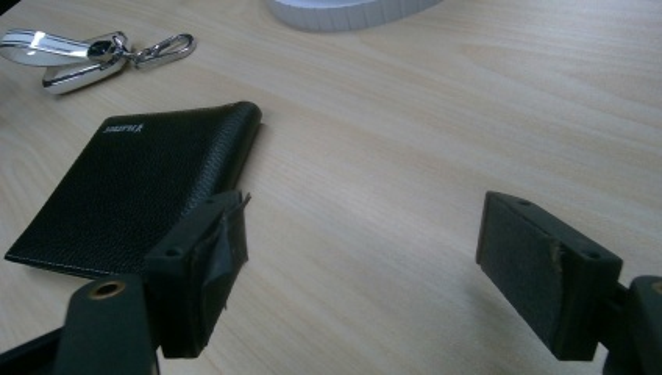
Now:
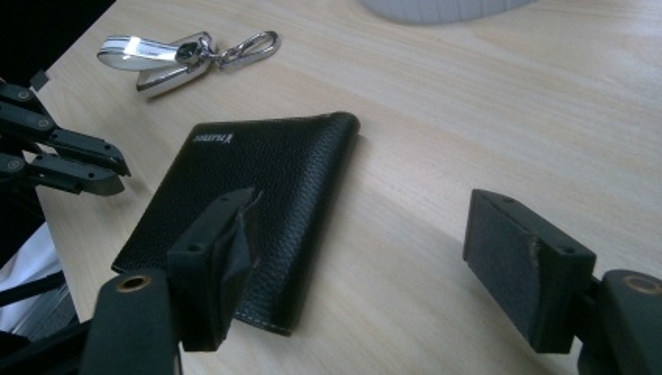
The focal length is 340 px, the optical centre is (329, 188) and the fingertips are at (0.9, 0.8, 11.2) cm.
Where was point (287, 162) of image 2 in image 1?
[194, 147]
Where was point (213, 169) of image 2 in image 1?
[121, 156]
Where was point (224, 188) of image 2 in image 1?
[131, 171]
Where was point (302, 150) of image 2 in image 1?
[208, 136]
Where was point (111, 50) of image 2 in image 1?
[14, 44]
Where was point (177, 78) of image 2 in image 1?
[89, 76]
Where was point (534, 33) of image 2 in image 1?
[405, 41]
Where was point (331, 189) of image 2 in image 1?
[234, 169]
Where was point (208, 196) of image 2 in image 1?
[115, 179]
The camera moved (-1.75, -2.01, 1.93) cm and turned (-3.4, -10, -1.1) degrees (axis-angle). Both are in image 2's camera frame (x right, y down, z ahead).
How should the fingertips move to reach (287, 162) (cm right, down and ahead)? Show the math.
Same point in image 1: (194, 147)
Lens distortion: small
With the camera's turn undone = (194, 147) rotated by (3.4, 10, 1.1) degrees = (259, 127)
Shift in y = 127 - 162 = -35 px
Pixels from centre = 127 - 188 = -61 px
Depth = (focal length * move down - pixels from centre * move ahead) / shift = (340 * (-2.01) - (-61) * 1.93) / (-35) = (-683.4 - (-117.73)) / (-35) = -565.67 / (-35) = 16.2 cm
Right of the camera = (x - centre x) * depth / focal length = (287 - 329) * 16.2 / 340 = -2.0 cm
Down from the camera = (y - centre y) * depth / focal length = (162 - 188) * 16.2 / 340 = -1.2 cm
Offset = (right, down, depth) - fingertips = (-2.0, -1.2, 16.2) - (0.9, 0.8, 11.2) = (-2.9, -2.0, 5.0) cm
Between the fingers? no
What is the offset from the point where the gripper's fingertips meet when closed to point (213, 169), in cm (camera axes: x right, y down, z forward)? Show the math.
Same point in image 1: (121, 156)
Lens distortion: small
With the camera's turn undone = (121, 156) rotated by (3.4, 10, 1.1) degrees = (195, 136)
Shift in y = 136 - 169 = -33 px
Pixels from centre = 136 - 188 = -52 px
Depth = (focal length * move down - pixels from centre * move ahead) / shift = (340 * (-2.01) - (-52) * 1.93) / (-33) = (-683.4 - (-100.36)) / (-33) = -583.04 / (-33) = 17.7 cm
Right of the camera = (x - centre x) * depth / focal length = (213 - 329) * 17.7 / 340 = -6.0 cm
Down from the camera = (y - centre y) * depth / focal length = (169 - 188) * 17.7 / 340 = -1.0 cm
Offset = (right, down, depth) - fingertips = (-6.0, -1.0, 17.7) - (0.9, 0.8, 11.2) = (-6.9, -1.8, 6.5) cm
Between the fingers? no
